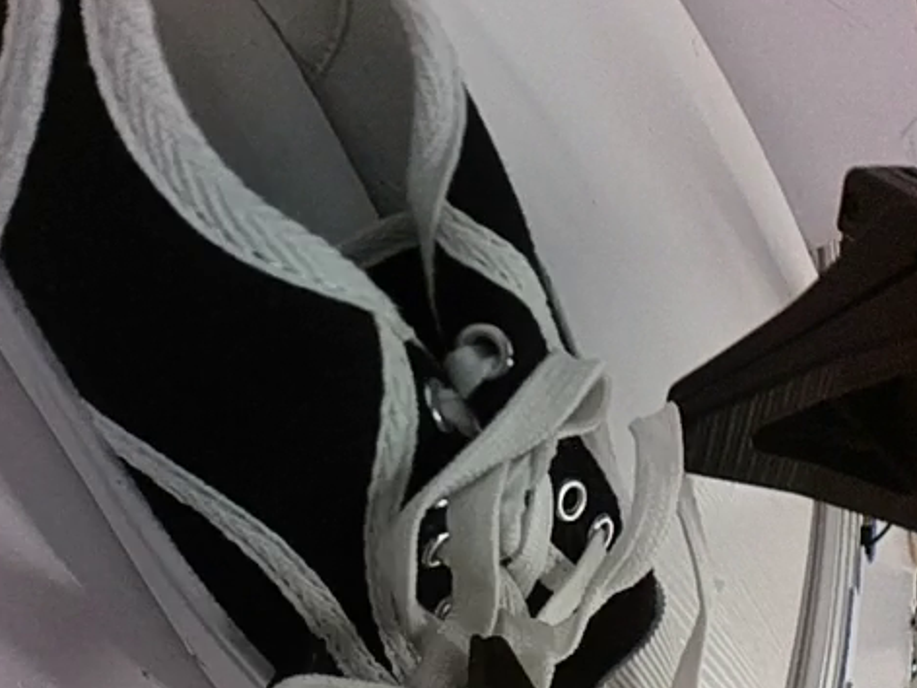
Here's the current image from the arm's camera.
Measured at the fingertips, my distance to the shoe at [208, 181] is 7.6 centimeters.
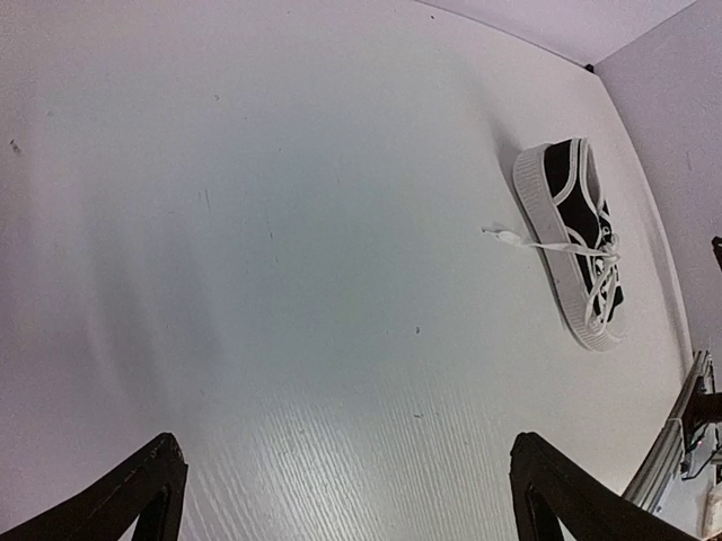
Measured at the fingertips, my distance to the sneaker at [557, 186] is 34.3 centimeters.
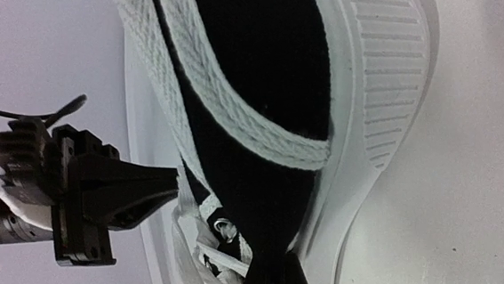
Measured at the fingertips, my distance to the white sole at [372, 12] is 8.5 centimeters.
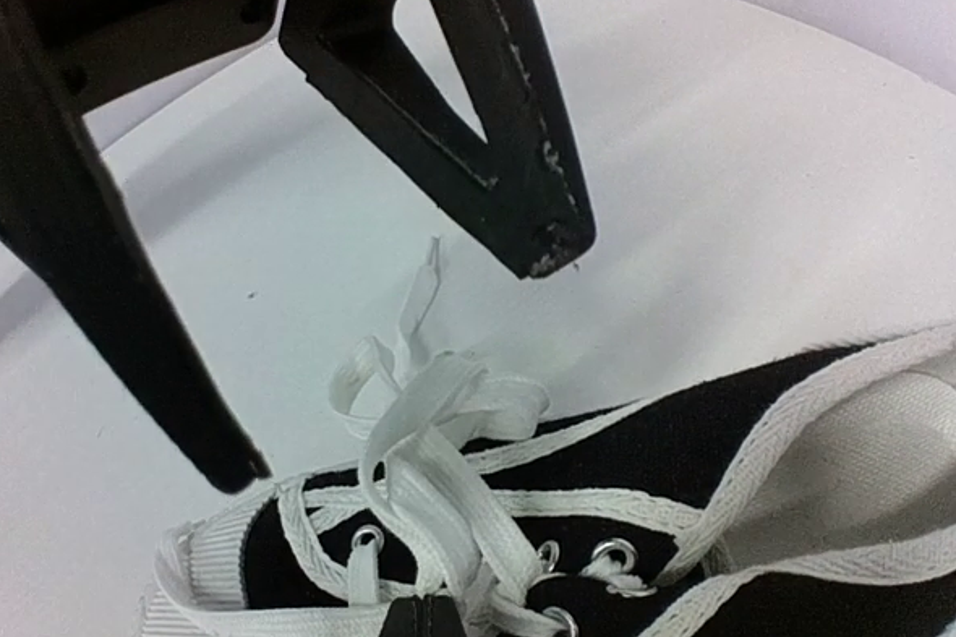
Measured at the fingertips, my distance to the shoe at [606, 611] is 3.4 centimeters.
